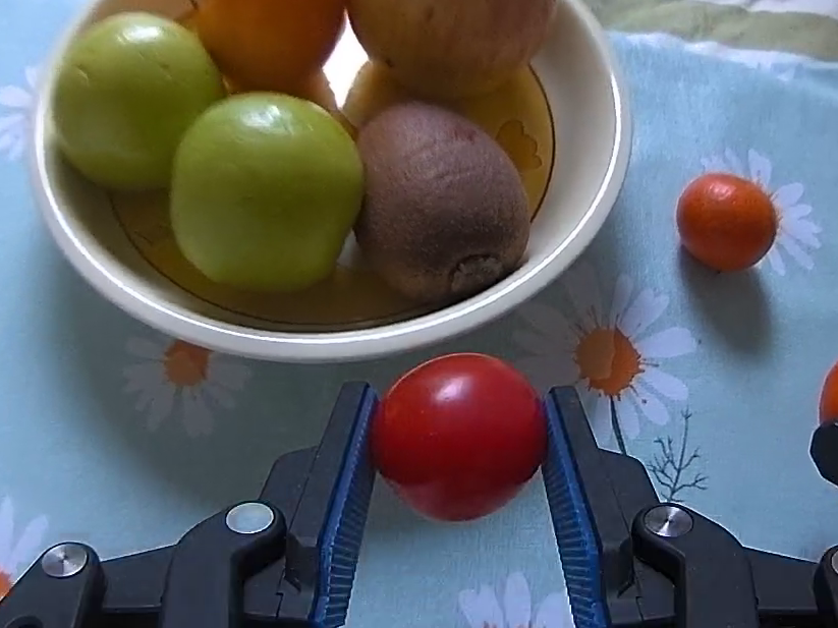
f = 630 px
Q1. First claim: the red tomato at pixel column 459, row 434 is nearer the camera than the kiwi. Second claim: the kiwi is nearer the camera than the red tomato at pixel column 459, row 434. Which is false, the second claim or the first claim?
A1. the second claim

Q2. With x set to the loose mandarin at pixel column 724, row 221's center column, would img[:, x:] contain the kiwi's center?
A2. no

Q3. Trading the positions of the kiwi and the loose mandarin at pixel column 724, row 221, which of them, the kiwi or the loose mandarin at pixel column 724, row 221, moves to the left?
A3. the loose mandarin

Q4. The cream bowl at pixel column 597, row 188 never gets reached by a sideways scan starting at the image centre if the scan goes which way, right or left?
A4. left

Q5. Would the red tomato at pixel column 459, row 434 lead if the red tomato at pixel column 459, row 434 and the kiwi got reeled in toward the camera together?
A5. yes

Q6. Scanning this photo from top to bottom, which of the red tomato at pixel column 459, row 434 or the kiwi do you reach last?
A6. the red tomato

